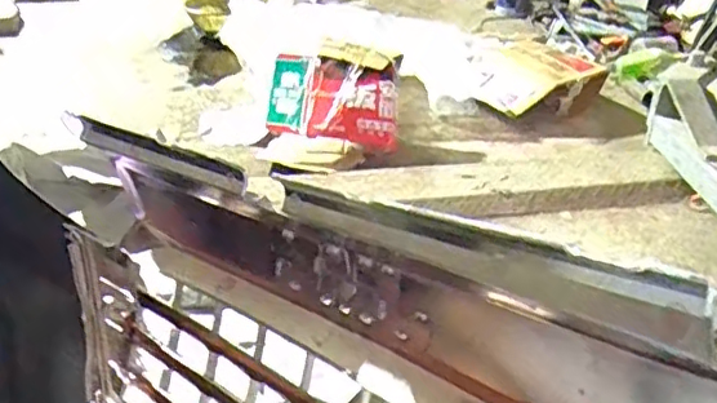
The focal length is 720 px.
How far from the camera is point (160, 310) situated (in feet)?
3.10

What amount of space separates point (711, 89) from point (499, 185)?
594mm

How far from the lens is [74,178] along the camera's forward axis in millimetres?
1608

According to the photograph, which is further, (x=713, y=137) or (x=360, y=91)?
(x=360, y=91)

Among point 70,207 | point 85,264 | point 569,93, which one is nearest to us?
point 85,264

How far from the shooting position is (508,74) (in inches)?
87.90

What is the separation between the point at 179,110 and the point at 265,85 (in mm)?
275

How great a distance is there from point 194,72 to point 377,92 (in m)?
0.95

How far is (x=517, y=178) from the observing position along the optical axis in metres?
1.77

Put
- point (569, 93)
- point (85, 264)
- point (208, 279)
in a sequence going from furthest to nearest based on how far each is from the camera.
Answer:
point (569, 93) → point (85, 264) → point (208, 279)

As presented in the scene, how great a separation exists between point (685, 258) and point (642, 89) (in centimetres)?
100.4

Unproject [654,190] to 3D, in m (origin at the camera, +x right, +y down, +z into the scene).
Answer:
(0.710, -0.026, 1.734)

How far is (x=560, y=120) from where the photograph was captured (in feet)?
6.76

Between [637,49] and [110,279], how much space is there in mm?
2007

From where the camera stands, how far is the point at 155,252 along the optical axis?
96.5 centimetres

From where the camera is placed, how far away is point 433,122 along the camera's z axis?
213.2 centimetres

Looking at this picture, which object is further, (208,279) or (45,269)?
(45,269)

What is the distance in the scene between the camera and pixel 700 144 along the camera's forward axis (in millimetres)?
1647

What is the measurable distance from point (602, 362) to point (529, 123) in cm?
157.6

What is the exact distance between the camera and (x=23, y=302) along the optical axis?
1114 mm

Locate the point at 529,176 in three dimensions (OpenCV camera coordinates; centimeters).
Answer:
(42.4, -6.2, 179.4)

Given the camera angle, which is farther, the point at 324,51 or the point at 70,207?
the point at 324,51

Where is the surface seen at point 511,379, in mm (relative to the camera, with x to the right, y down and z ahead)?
(128, 148, 604)
